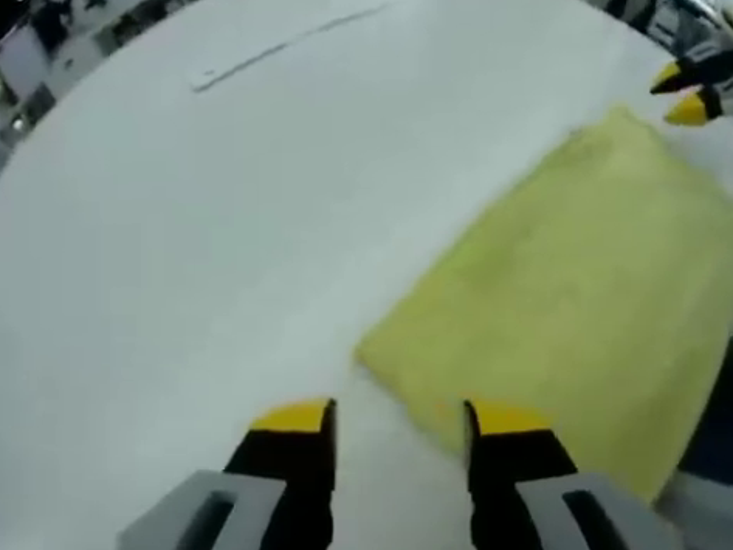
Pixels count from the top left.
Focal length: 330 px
Looking at this photo, what's the depth of point x=155, y=358? A rough figure will do. Spell it out.
Answer:
Nineteen centimetres
What's the distance from my viewpoint to point x=346, y=464? A rough figure will do. Spell it out.
Answer:
Sixteen centimetres
Checking: how far is point x=617, y=296 from my camera right now? A rough figure will do. Spell it out.
Answer:
Sixteen centimetres
Next: depth of point x=646, y=282 minus depth of point x=671, y=350. A rough figure will do. Spell it out.
Answer:
Two centimetres
I'm checking: point x=363, y=293 further than 14 centimetres from the camera? (Y/N)
Answer:
Y
For this image, is point x=633, y=335 less than 7 centimetres away from the camera? (Y/N)
Answer:
N
